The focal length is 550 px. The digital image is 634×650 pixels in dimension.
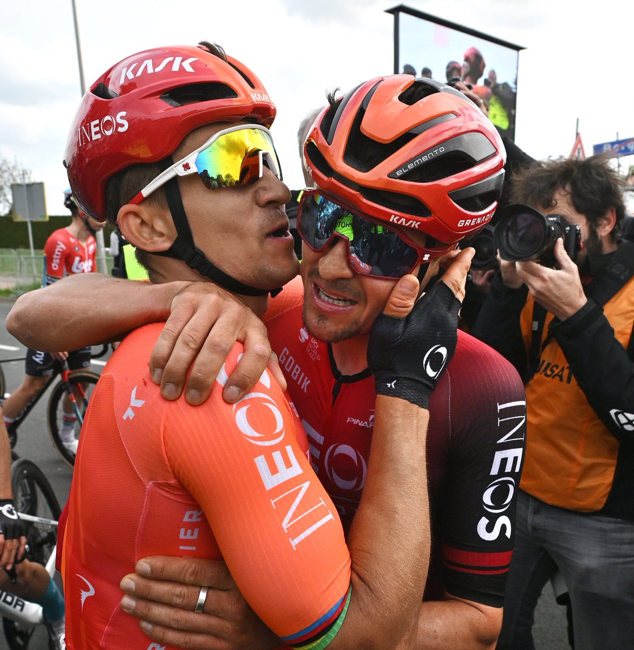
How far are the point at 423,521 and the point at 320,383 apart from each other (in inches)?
24.9

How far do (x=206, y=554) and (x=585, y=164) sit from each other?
267cm

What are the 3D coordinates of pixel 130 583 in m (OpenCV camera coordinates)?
(-0.46, 0.64, 1.36)

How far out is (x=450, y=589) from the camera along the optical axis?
1606 mm

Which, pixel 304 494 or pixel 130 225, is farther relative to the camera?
pixel 130 225

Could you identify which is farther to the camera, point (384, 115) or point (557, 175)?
point (557, 175)

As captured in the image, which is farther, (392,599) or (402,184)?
(402,184)

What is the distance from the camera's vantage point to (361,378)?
1.77m

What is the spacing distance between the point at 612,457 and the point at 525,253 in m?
1.00

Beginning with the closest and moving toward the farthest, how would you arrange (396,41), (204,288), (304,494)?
(304,494), (204,288), (396,41)

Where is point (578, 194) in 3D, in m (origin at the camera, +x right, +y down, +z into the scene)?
(1.34, -0.67, 2.82)

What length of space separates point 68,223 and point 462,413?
33900 millimetres

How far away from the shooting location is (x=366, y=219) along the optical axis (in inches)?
64.1

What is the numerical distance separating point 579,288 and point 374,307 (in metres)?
1.20

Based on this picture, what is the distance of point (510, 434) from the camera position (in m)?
1.58

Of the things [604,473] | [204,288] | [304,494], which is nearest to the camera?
[304,494]

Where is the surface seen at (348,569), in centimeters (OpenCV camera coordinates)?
(7, 56, 126)

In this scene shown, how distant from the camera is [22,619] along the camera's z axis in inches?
123

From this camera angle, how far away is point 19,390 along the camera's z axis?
19.6 feet

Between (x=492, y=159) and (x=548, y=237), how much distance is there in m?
0.96

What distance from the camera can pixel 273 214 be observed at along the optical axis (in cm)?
188

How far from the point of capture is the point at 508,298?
115 inches

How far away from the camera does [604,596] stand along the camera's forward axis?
7.95ft
